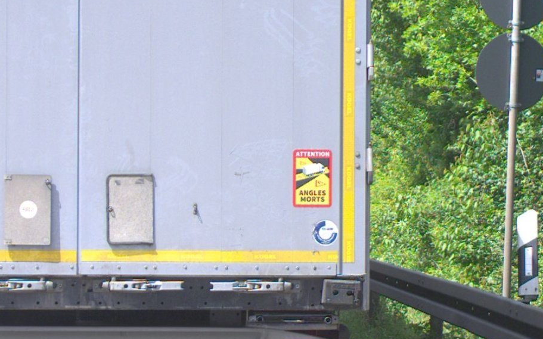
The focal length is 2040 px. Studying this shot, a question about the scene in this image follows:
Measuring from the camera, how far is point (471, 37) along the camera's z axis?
27.1 m

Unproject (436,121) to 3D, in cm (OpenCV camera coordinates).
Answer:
(323, -93, 4026)

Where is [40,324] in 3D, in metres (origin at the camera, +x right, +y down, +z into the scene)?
(-1.40, 0.93, 12.30)

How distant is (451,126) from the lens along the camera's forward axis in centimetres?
3678

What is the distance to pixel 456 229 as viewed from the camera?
29800 millimetres

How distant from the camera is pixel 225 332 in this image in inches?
425

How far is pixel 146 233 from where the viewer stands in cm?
903

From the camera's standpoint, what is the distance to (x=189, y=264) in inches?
347

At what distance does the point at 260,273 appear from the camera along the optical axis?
883 centimetres

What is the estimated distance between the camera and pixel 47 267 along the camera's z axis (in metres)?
8.74

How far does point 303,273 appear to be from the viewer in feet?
29.1

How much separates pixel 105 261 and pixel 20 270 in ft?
1.21

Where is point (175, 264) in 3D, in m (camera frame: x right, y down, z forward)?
(-0.41, 0.41, 8.80)
